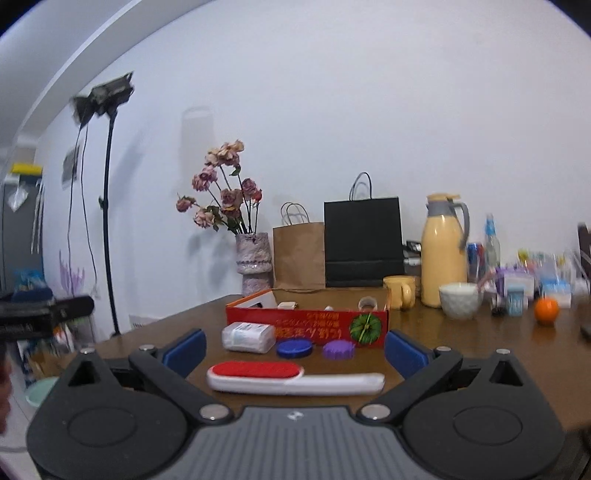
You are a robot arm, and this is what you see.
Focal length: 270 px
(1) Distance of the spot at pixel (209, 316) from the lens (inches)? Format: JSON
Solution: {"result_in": 29.6}
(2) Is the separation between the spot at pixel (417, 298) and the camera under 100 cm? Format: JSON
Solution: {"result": true}
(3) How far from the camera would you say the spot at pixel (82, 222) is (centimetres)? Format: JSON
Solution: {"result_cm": 152.5}
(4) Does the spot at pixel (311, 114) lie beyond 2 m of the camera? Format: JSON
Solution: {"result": false}
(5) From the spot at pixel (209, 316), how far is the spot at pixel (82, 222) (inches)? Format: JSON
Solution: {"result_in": 62.4}
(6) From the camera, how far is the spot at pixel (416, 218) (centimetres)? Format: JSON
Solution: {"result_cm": 89.5}
